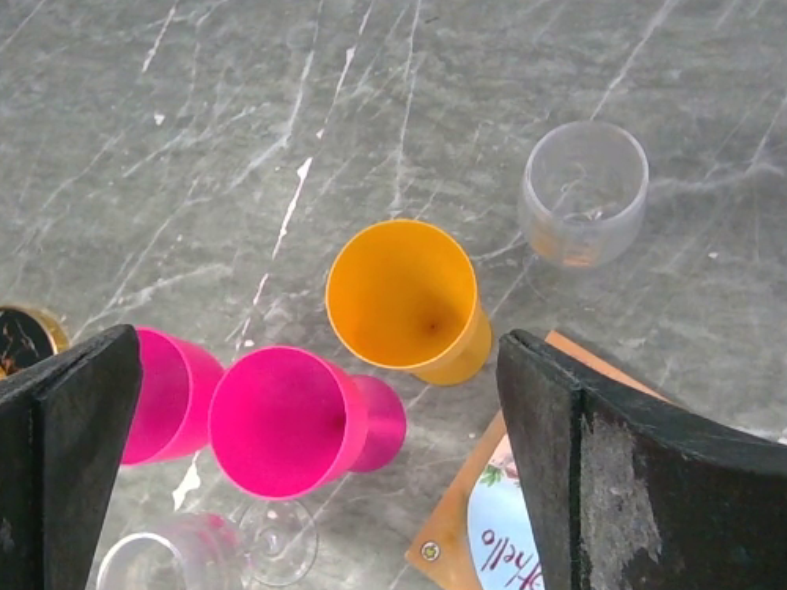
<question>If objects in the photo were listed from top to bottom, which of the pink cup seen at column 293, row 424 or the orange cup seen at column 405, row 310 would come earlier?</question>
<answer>the orange cup</answer>
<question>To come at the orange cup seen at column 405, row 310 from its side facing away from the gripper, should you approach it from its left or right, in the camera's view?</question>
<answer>right</answer>
